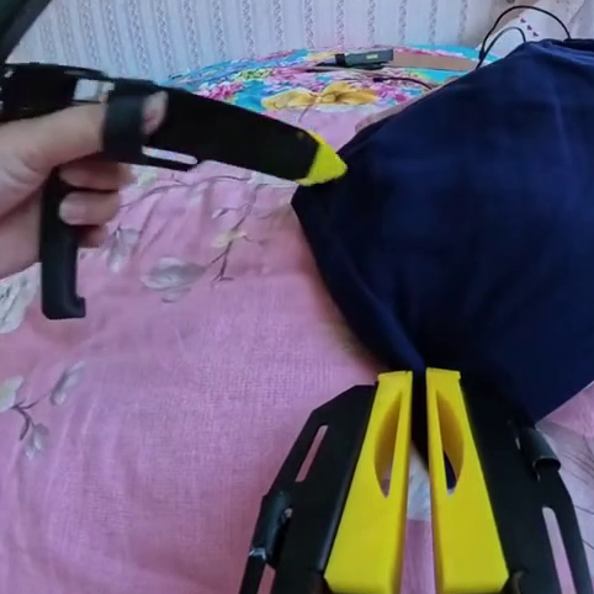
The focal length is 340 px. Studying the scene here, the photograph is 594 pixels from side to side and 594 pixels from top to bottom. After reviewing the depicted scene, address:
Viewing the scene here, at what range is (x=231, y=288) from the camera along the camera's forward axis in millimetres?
250

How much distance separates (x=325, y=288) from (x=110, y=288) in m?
0.198

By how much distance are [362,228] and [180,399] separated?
0.485ft

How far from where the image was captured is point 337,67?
0.873 m

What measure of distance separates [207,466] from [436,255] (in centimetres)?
16.1

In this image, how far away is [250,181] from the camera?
38.1 cm

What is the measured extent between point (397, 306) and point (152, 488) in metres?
0.161

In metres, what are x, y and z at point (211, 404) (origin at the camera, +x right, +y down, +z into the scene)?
(-0.048, 0.055, 0.183)

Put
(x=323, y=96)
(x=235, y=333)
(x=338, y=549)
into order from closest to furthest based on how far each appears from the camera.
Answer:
(x=338, y=549) → (x=235, y=333) → (x=323, y=96)

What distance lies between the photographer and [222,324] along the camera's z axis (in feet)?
0.739

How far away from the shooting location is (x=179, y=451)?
16.8 cm

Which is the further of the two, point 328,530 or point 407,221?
point 407,221

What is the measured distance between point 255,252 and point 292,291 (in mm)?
62

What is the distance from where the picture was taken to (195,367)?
0.671ft

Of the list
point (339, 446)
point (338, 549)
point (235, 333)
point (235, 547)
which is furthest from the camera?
point (235, 333)

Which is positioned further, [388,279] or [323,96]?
[323,96]

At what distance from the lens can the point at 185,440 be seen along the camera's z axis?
0.171 meters

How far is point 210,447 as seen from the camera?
165 mm

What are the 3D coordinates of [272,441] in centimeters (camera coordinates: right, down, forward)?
(-1.4, 6.8, 16.0)

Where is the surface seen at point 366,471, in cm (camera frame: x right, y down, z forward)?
(1.5, 4.0, 7.3)

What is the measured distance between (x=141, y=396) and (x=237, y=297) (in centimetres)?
8.8

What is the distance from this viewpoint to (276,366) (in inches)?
7.59

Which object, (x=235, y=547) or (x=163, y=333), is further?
(x=163, y=333)
